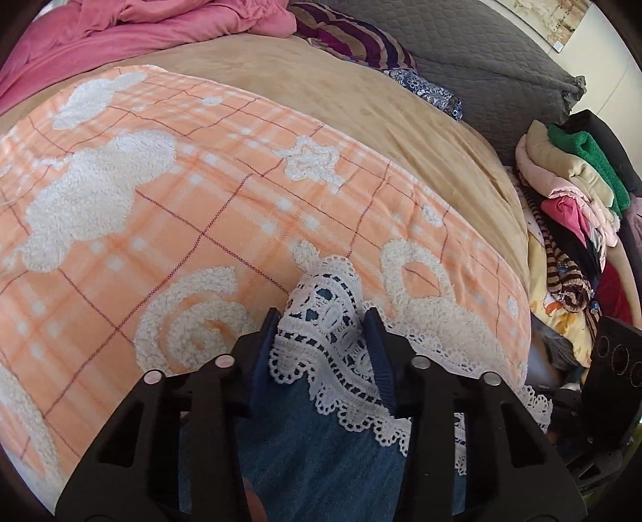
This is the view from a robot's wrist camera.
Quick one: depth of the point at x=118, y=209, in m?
0.114 m from the camera.
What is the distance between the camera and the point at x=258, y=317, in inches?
4.7 in.
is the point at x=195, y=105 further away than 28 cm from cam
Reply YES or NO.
NO.
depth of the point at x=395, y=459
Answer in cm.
Close to 8.5 cm.
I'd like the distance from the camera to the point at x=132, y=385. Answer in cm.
Around 7.7 cm.
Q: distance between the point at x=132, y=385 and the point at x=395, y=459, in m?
About 0.128 m, straight-line.
